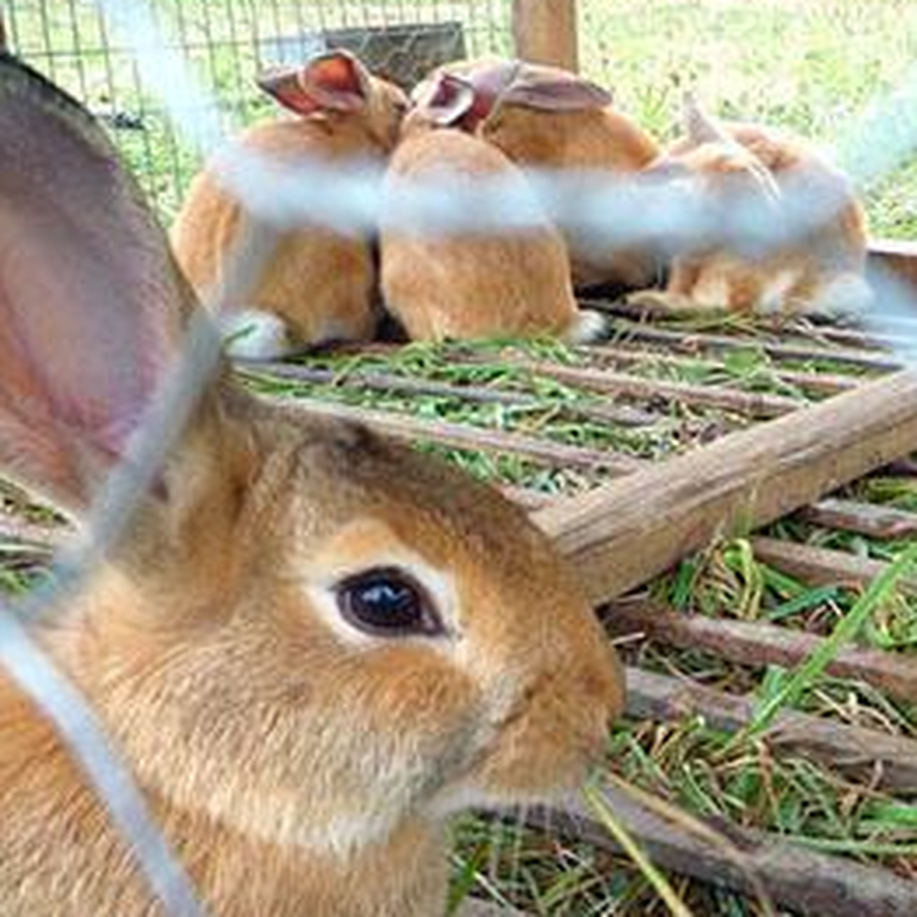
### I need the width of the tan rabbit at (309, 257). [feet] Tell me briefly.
Just about 0.6 feet.

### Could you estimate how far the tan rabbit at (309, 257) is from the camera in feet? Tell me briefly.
8.2 feet or so.

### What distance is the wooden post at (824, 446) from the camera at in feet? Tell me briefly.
Somewhere near 6.4 feet.

